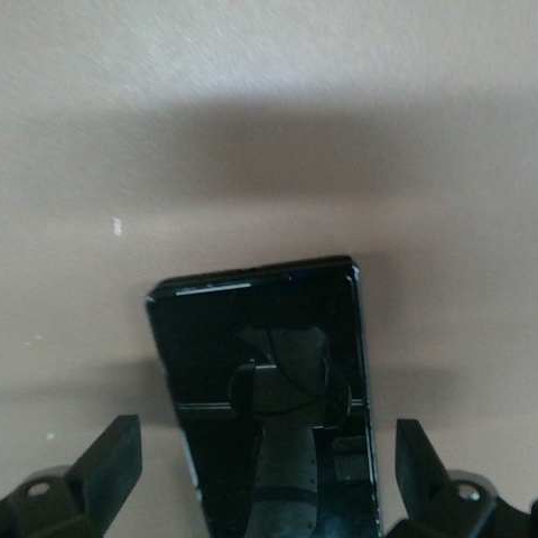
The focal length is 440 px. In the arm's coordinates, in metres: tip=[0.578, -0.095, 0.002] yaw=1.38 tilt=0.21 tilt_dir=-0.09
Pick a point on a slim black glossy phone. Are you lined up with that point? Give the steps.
Slim black glossy phone: at (265, 404)
Going straight down, the gripper lands at: (272, 428)
Gap right in the image ≈ -0.002 m
Gap up in the image ≈ 0.014 m
Image right, in the arm's axes = (cos(yaw), sin(yaw)) = (cos(1.38), sin(1.38)) = (0.190, 0.982)
Image up, in the arm's axes = (-sin(yaw), cos(yaw)) = (-0.982, 0.190)
Move = gap right · image right + gap up · image up = -0.002 · (0.190, 0.982) + 0.014 · (-0.982, 0.190) = (-0.014, 0.001) m
Target = tip + move = (0.578, -0.095) + (-0.014, 0.001) = (0.564, -0.094) m
Distance to move = √((-0.014)² + 0.001²) = 0.014 m
Lined up (within 0.02 m)? 0.014 < 0.02, so yes
